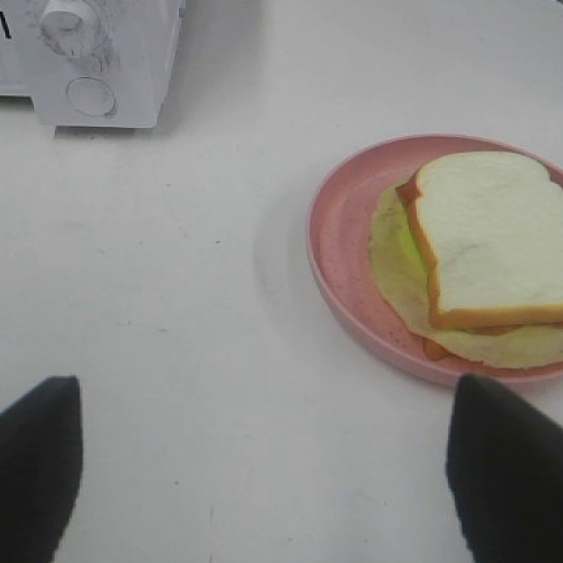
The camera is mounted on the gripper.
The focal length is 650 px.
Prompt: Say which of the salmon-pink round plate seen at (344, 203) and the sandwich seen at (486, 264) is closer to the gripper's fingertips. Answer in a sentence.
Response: The fingertips lie closer to one of the salmon-pink round plate seen at (344, 203) and the sandwich seen at (486, 264): the sandwich.

